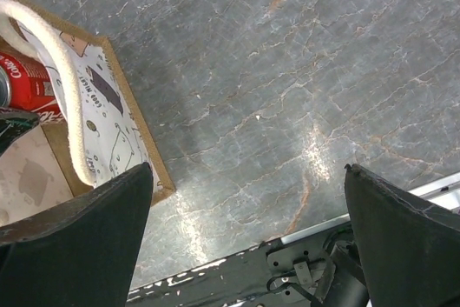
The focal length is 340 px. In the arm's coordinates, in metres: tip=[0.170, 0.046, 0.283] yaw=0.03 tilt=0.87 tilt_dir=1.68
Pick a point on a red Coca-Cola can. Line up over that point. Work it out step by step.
Red Coca-Cola can: pixel (11, 80)
Where the gripper would land: (270, 146)
Error right in the picture ≈ -0.207 m
Error up in the picture ≈ 0.062 m
Picture right, in the arm's axes = (cos(yaw), sin(yaw)) = (cos(0.03), sin(0.03)) = (1.000, 0.030)
Picture up, in the arm's axes = (-sin(yaw), cos(yaw)) = (-0.030, 1.000)
Move = error right · picture right + error up · picture up = -0.207 · (1.000, 0.030) + 0.062 · (-0.030, 1.000) = (-0.209, 0.056) m
Goal = tip + move = (0.170, 0.046) + (-0.209, 0.056) = (-0.039, 0.102) m
Distance to move = √((-0.209)² + 0.056²) = 0.216 m
Lined up before the move (within 0.02 m)? 0.216 ≥ 0.02, so no
